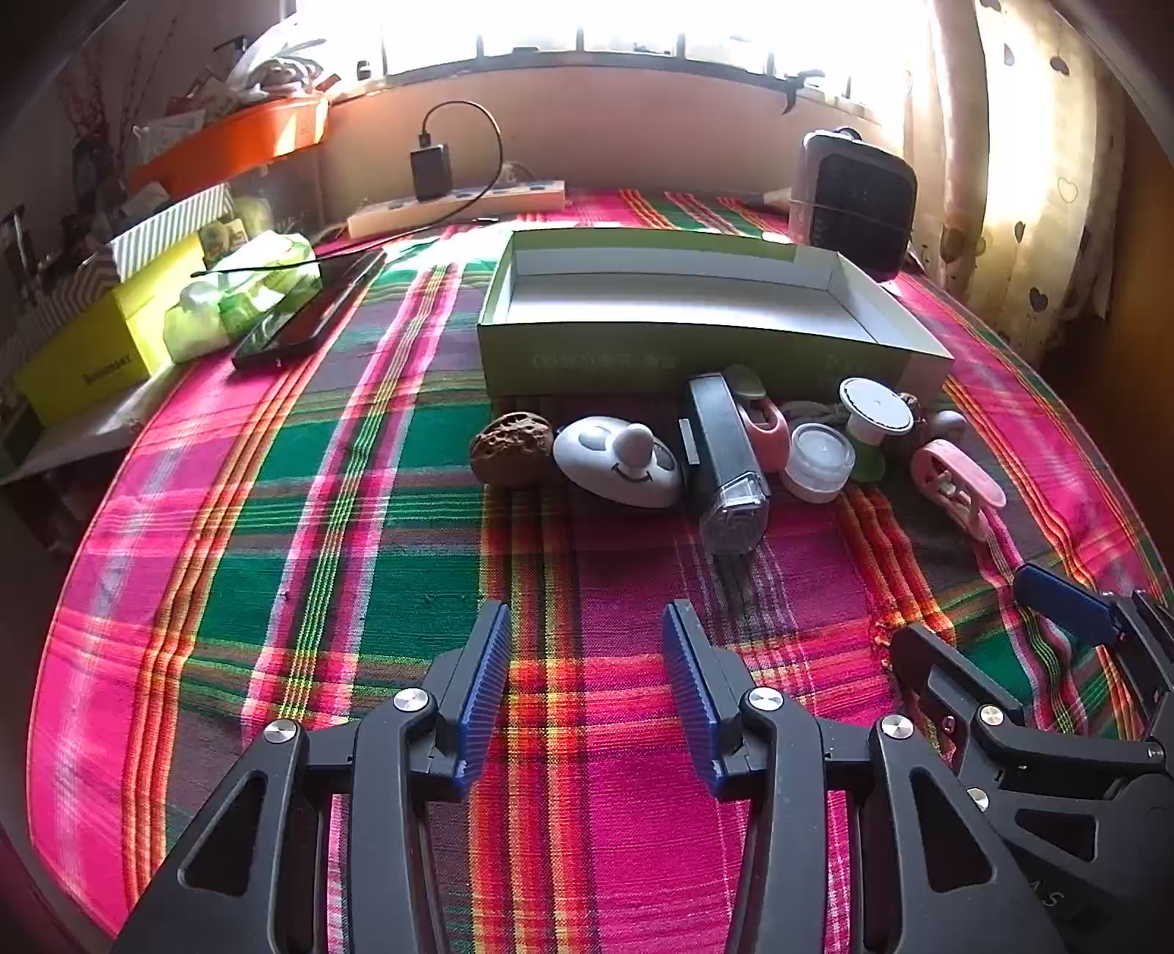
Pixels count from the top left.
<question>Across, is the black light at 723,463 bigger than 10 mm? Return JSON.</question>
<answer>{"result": true}</answer>
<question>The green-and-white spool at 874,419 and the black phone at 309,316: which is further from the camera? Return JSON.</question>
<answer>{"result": "black phone"}</answer>
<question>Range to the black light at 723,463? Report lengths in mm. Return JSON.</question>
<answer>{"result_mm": 134}</answer>
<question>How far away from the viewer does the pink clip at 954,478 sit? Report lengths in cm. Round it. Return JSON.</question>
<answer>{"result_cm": 14}</answer>
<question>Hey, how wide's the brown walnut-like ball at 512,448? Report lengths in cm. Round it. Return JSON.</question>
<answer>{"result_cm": 3}</answer>
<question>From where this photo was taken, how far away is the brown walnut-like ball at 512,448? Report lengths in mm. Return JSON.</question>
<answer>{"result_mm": 143}</answer>
